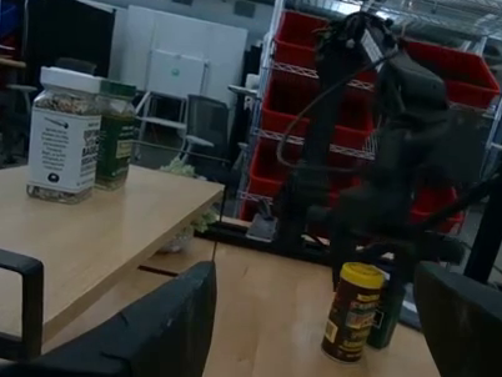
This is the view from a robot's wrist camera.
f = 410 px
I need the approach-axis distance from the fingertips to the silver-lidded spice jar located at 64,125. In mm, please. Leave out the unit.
227
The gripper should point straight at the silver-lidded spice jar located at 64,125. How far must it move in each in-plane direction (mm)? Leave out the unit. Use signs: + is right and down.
-185, -11
